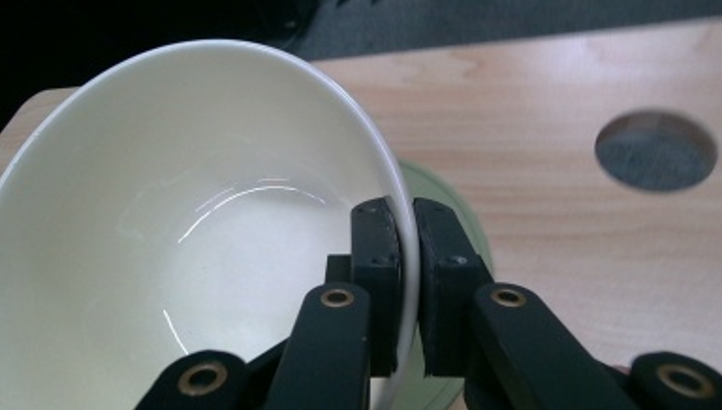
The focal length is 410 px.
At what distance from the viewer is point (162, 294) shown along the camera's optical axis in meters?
0.166

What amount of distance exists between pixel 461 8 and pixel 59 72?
1.098m

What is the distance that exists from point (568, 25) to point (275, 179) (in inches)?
46.64

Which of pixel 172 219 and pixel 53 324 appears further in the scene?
pixel 172 219

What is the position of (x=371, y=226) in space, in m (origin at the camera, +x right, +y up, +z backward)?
(0.002, -0.005, -0.088)

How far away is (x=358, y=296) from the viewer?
0.223ft

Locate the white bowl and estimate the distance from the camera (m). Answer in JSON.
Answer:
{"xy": [156, 228], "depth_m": 0.169}

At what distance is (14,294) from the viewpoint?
132 mm

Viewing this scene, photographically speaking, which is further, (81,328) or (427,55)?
(427,55)

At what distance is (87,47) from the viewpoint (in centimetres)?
104.8

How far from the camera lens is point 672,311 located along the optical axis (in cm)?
16.0

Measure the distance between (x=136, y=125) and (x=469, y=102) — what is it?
178mm

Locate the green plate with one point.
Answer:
(469,220)

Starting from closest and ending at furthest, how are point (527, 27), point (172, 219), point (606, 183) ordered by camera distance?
point (172, 219)
point (606, 183)
point (527, 27)

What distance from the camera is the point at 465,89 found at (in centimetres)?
25.1

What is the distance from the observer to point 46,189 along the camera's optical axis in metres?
0.139

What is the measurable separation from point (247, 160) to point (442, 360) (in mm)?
119

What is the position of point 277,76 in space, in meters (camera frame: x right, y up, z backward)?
(-0.024, 0.037, -0.117)

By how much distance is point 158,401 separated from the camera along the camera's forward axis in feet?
0.166
